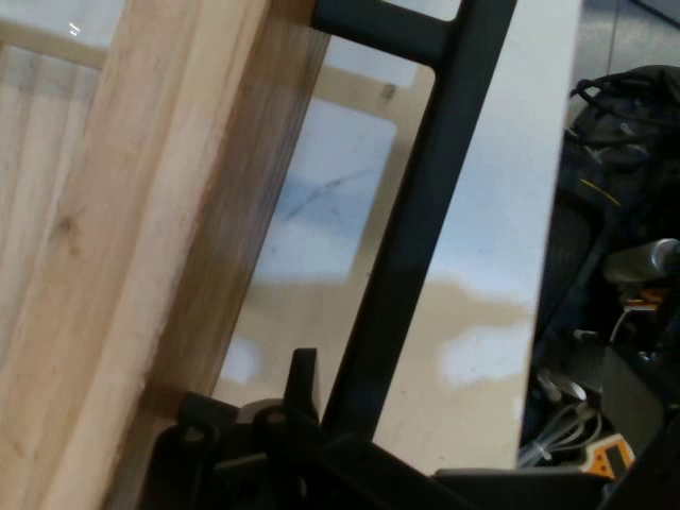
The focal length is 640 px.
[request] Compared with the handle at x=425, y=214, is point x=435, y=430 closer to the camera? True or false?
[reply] false
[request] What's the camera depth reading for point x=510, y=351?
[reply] 246 millimeters
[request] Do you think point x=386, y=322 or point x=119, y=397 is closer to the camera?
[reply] point x=119, y=397
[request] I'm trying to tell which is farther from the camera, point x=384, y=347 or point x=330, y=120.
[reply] point x=330, y=120
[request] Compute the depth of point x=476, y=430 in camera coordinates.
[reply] 244 millimeters
